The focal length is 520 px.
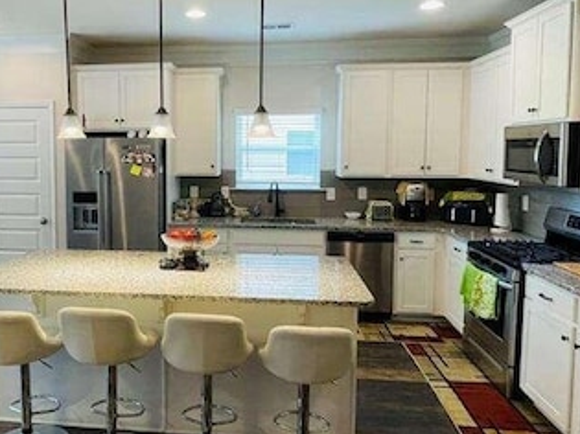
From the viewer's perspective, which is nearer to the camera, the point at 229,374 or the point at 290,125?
the point at 229,374

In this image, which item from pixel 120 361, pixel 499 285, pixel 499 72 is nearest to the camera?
pixel 120 361

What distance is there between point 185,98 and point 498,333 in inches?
130

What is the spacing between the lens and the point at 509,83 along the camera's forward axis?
4.19m

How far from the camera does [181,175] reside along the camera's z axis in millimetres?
5181

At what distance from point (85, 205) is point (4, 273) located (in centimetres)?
198

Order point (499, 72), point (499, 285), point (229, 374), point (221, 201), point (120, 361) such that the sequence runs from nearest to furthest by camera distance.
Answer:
point (120, 361), point (229, 374), point (499, 285), point (499, 72), point (221, 201)

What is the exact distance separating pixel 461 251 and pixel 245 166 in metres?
2.22

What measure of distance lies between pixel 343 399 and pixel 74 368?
1.50m

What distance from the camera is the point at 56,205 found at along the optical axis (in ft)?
15.8

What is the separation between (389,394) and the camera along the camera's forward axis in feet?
11.8

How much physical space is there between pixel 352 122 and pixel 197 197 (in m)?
1.75

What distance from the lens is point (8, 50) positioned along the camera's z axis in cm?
463

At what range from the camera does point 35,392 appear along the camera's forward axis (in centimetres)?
293

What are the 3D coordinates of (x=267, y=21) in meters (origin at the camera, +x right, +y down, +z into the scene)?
(-0.20, -1.66, 4.34)

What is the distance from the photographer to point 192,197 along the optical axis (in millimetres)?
5401

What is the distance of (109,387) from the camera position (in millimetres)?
2538

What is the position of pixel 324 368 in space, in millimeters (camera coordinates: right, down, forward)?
(132, 646, 2353)

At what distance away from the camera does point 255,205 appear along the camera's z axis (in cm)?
546

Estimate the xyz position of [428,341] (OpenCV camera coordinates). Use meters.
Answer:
(1.09, 1.00, 4.58)

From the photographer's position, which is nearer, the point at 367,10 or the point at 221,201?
the point at 367,10

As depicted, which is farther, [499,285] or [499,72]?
[499,72]

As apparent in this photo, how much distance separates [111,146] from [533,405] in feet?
12.3
